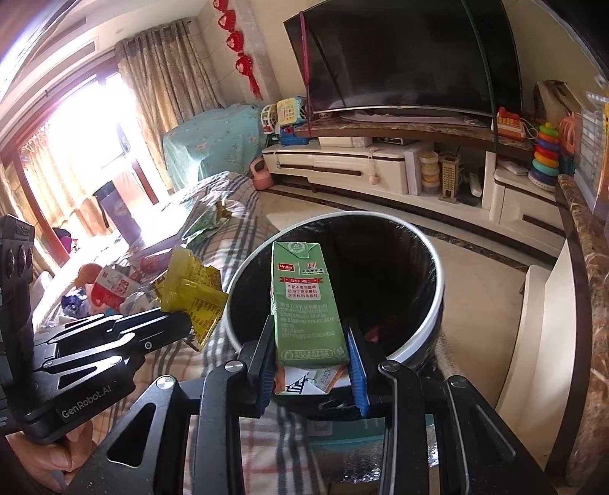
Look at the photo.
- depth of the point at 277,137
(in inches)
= 63.6
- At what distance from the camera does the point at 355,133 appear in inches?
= 39.6
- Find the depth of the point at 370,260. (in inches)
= 11.4
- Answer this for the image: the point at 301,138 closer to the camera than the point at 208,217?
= No
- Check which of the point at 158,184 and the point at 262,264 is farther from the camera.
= point at 158,184
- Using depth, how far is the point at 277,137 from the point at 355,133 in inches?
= 32.9
